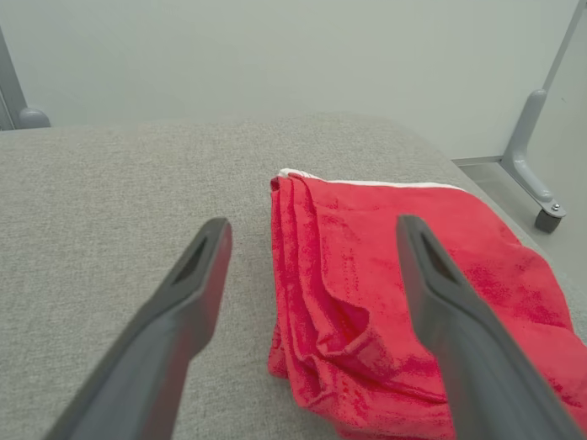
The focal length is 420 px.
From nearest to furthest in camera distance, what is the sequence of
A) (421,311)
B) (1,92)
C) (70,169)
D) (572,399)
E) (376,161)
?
1. (421,311)
2. (572,399)
3. (70,169)
4. (376,161)
5. (1,92)

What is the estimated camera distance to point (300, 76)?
702 millimetres

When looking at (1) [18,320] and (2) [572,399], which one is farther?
(1) [18,320]

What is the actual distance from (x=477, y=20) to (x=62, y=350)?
31.14 inches

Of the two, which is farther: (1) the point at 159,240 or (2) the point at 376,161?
(2) the point at 376,161

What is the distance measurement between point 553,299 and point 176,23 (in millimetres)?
598

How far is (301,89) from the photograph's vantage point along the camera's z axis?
717mm

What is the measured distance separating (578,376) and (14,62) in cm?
72.7

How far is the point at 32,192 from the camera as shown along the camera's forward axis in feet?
0.91

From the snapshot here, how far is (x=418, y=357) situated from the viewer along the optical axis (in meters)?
0.16

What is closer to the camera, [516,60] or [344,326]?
[344,326]

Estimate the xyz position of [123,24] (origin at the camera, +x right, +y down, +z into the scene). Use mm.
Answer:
(-247, -284, 586)

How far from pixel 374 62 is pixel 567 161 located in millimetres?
699

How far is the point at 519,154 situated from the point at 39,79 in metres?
0.95

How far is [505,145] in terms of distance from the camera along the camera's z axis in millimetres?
926

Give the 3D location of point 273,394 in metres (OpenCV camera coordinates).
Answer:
(-0.009, 0.077, 0.187)

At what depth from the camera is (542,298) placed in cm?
21.6

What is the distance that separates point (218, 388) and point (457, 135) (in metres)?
0.83

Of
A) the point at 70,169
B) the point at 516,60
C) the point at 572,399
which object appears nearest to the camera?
the point at 572,399

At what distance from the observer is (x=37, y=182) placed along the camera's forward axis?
0.941ft

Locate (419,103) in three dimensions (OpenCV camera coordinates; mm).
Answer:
(248, -227, 796)

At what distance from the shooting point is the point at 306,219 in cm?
19.2

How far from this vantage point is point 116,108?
2.178 ft
